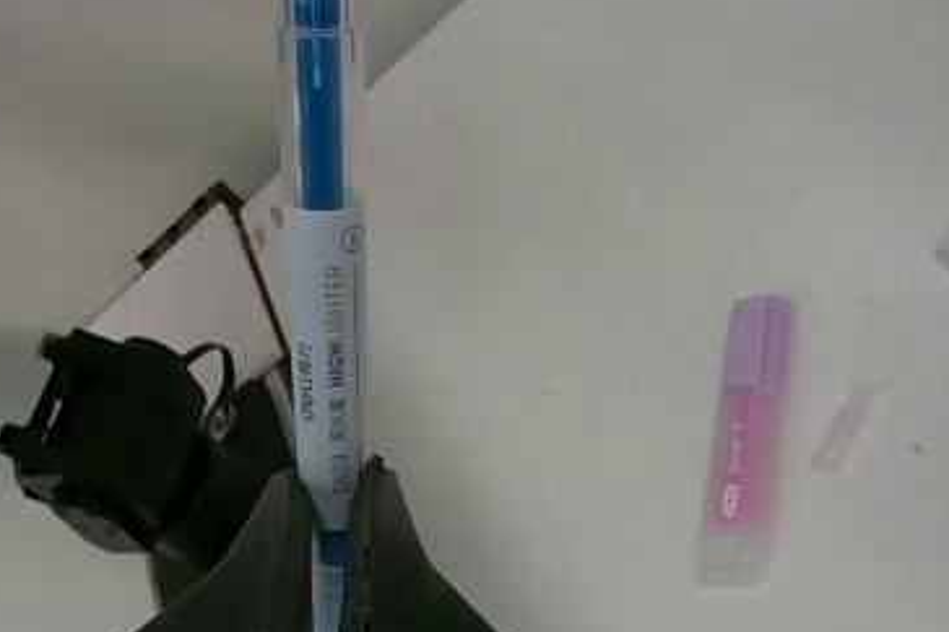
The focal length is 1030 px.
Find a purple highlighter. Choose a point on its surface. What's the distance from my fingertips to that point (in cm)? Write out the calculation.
Where the fingertips would meet: pixel (343, 493), depth ≈ 14.9 cm
Purple highlighter: pixel (734, 547), depth ≈ 36.7 cm
Forward = object depth - fingertip depth = 36.7 - 14.9 = 21.8 cm
Right of the fingertips ≈ 13.2 cm
Down from the fingertips ≈ 4.8 cm
Distance = √(forward² + right² + down²) = √(21.8² + 13.2² + 4.8²) = 25.9 cm
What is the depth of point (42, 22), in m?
0.675
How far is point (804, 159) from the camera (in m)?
0.444
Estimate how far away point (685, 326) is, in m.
0.441
